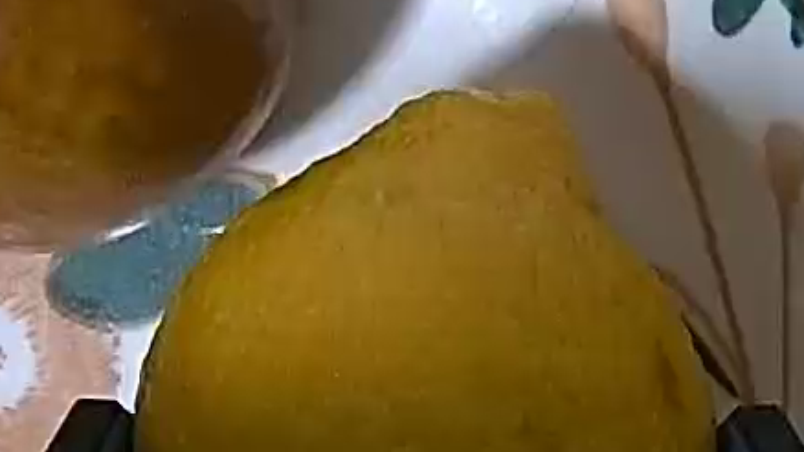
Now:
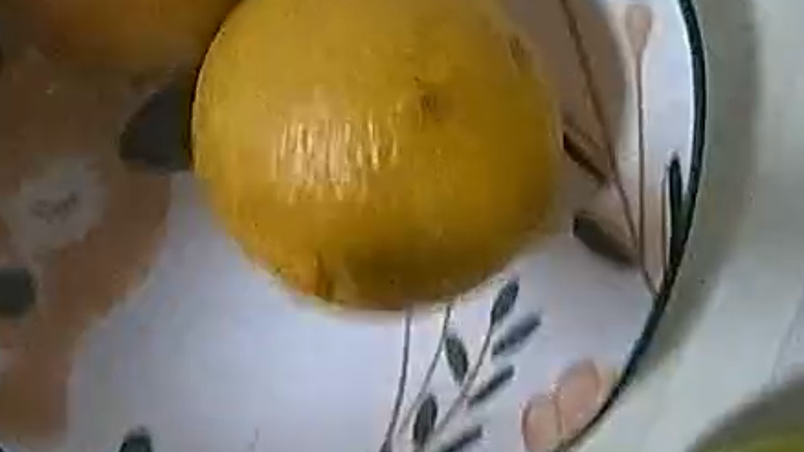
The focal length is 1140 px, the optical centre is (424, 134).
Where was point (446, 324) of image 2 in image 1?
out of view
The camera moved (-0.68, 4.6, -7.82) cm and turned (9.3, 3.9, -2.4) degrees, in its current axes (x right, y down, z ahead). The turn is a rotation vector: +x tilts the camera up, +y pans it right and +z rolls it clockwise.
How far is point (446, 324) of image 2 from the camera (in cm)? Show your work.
Same point in image 1: out of view, so can't triangulate
Depth by eye ~ 21.8 cm
